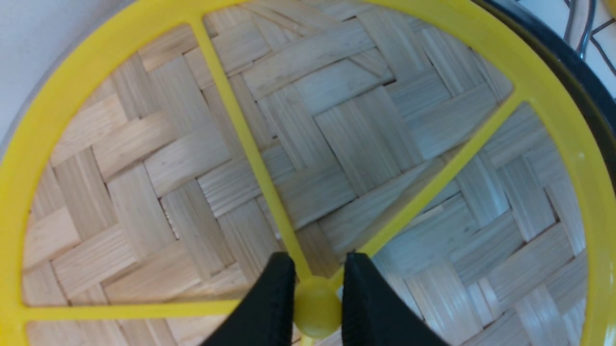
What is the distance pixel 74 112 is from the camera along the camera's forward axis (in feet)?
0.393

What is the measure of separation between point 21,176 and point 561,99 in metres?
0.158

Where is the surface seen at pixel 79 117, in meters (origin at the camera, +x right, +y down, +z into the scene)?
(-0.063, -0.017, 0.120)

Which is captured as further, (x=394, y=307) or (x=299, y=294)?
(x=299, y=294)

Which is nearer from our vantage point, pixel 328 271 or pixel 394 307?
pixel 394 307

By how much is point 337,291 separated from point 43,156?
0.087 meters

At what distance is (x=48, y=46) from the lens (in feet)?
0.565

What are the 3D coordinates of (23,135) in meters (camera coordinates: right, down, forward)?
(-0.076, -0.012, 0.116)

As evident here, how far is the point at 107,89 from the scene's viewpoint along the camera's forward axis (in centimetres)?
12.0

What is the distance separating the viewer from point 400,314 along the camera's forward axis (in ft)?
0.277

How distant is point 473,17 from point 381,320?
0.101 m

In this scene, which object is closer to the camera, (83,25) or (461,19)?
(461,19)

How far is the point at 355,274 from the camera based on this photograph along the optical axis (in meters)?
0.101

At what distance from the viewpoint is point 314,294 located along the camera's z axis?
109mm

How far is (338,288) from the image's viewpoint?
11.4 cm

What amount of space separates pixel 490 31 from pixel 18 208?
0.478 ft

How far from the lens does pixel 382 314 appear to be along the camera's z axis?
0.276 feet

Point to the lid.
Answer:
(365,119)
